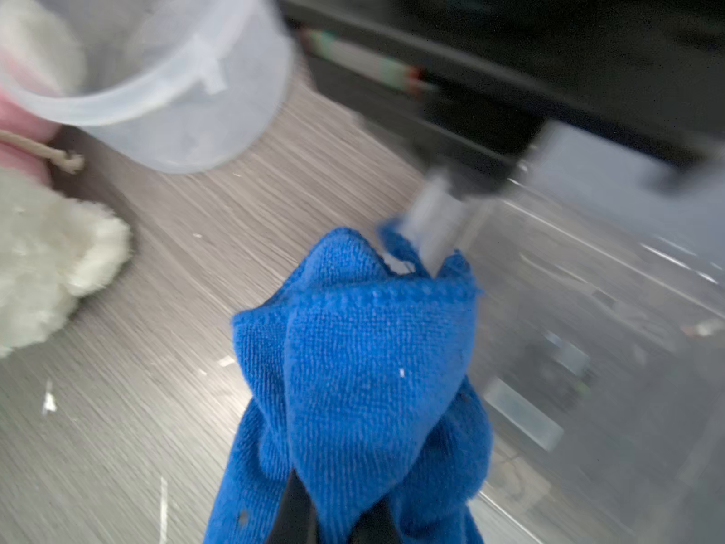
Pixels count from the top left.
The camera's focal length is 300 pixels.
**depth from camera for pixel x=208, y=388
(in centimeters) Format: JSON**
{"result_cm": 18.7}

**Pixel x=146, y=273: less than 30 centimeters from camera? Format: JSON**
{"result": true}

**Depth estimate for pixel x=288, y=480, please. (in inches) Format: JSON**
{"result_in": 2.8}

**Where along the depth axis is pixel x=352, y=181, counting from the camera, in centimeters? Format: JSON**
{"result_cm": 19.7}

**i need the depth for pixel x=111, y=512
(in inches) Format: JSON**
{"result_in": 7.2}

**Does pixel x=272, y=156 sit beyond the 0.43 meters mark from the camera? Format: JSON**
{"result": false}

